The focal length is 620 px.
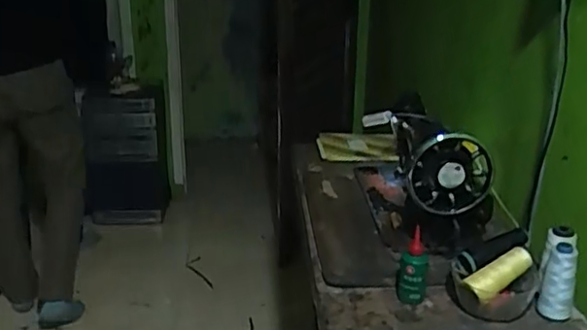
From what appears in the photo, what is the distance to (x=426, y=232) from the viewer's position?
104.0 cm

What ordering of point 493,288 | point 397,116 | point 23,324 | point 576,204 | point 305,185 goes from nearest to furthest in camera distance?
point 493,288 → point 576,204 → point 397,116 → point 305,185 → point 23,324

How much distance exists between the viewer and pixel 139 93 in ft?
8.078

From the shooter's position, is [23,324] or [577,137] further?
[23,324]

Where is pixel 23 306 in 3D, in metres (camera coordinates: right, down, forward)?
(-0.942, 0.494, 2.125)

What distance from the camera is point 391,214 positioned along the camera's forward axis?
1103 mm

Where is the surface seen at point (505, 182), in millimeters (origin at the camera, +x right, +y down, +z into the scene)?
(417, 35, 1228)

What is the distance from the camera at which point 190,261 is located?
2.515 metres

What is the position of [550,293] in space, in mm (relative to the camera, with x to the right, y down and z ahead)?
(361, 181, 883)

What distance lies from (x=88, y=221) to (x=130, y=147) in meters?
0.464

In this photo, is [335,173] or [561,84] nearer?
[561,84]

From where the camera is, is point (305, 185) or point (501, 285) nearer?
point (501, 285)

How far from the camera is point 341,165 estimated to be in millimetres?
1384

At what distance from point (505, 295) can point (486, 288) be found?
3.1 centimetres

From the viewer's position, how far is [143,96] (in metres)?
2.465

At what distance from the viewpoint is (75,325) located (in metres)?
2.063

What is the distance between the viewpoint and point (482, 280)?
2.913 ft

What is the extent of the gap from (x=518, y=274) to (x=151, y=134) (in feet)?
6.255

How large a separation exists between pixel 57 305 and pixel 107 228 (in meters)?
0.661

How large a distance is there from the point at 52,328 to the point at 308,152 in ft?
3.884

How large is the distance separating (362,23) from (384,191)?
1.132 meters

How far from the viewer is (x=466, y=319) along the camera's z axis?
887 mm

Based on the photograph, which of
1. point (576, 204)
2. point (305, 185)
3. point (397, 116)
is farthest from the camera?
point (305, 185)
